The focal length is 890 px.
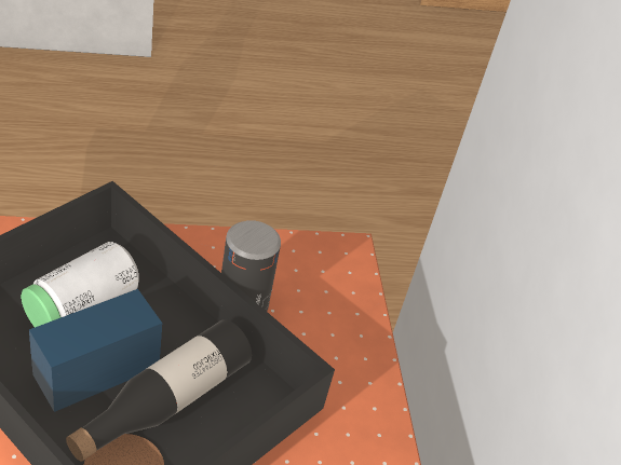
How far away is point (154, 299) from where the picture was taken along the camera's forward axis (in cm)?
112.2

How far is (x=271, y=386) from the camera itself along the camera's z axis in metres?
1.05

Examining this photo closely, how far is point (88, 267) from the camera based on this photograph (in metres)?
1.05

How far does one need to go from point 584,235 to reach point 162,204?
159.7cm

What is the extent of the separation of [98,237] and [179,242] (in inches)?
5.81

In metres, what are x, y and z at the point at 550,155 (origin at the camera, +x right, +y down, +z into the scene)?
(0.245, -0.078, 0.937)

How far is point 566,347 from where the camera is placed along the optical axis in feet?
2.89

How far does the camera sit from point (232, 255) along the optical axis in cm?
104.9

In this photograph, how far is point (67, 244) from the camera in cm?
115.3

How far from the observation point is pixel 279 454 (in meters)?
0.99

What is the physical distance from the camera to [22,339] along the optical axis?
104.1cm

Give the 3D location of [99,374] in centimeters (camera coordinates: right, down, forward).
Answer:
(-23.6, 16.0, 98.3)

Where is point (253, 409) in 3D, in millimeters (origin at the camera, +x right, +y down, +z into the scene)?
(-66, 205, 1026)

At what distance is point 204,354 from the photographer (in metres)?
1.00
